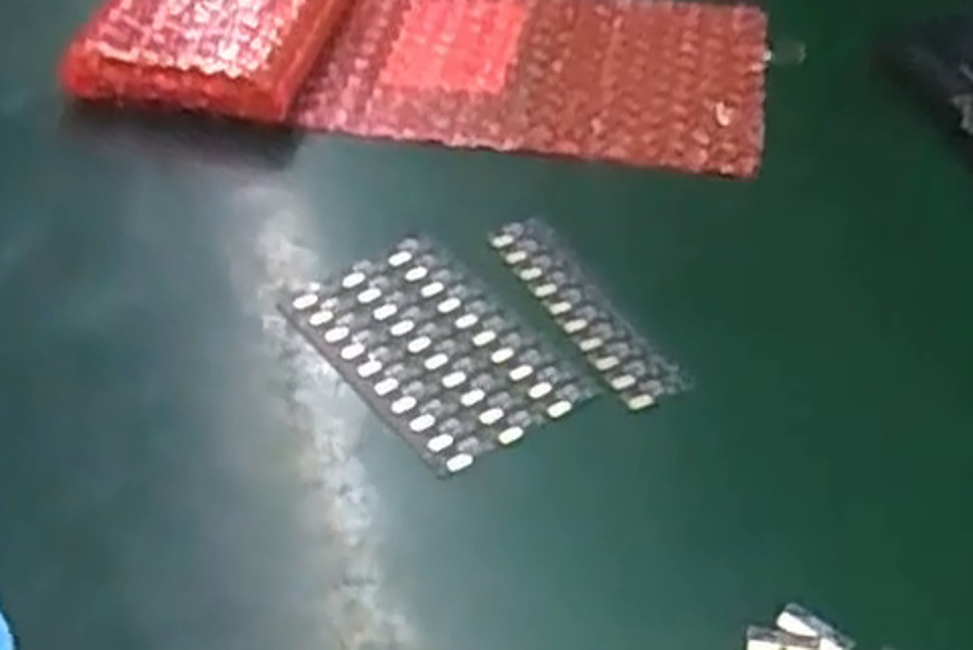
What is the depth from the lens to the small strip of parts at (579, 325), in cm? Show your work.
Opposite edges: (502, 226), (663, 401)
Real size parallel to the image plane ≈ 8.3 cm
Size in the image = sqrt((663 - 502)^2 + (401 - 226)^2) = 238 px
Focal length ≈ 1350 px
Distance from the camera = focal length * real size / size in the image = 1350 * 8.3 / 238 = 47.1 cm
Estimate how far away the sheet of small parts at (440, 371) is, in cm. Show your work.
Opposite edges: (351, 266), (524, 439)
Real size parallel to the image plane ≈ 8.3 cm
Size in the image = sqrt((524 - 351)^2 + (439 - 266)^2) = 245 px
Distance from the camera = focal length * real size / size in the image = 1350 * 8.3 / 245 = 45.7 cm
